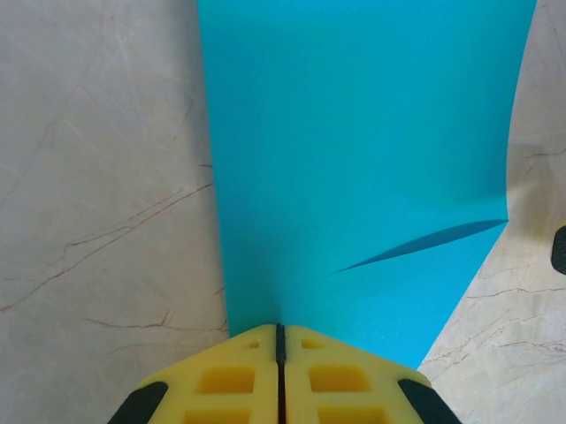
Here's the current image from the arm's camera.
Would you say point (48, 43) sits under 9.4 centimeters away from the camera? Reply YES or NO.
YES
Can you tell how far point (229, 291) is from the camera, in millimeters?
Looks like 86 millimeters.
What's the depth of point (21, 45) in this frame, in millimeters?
The camera is 61 millimeters from point (21, 45).
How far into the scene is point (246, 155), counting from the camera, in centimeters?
Estimated at 8.0 centimeters.
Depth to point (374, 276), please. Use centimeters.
10.2 centimeters from the camera.
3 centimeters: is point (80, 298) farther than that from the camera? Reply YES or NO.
YES
